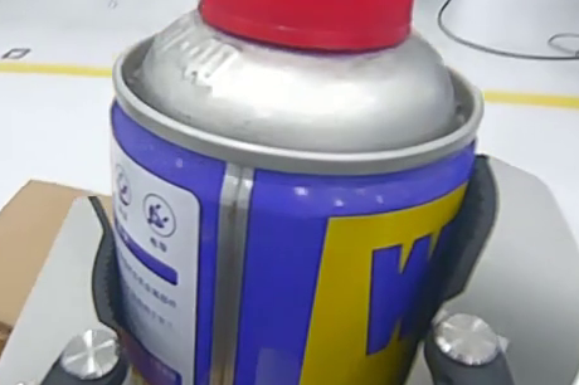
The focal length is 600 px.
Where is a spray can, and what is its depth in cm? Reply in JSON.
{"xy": [292, 145], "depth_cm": 8.3}
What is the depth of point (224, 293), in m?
0.091
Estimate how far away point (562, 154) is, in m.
1.907
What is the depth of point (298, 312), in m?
0.091
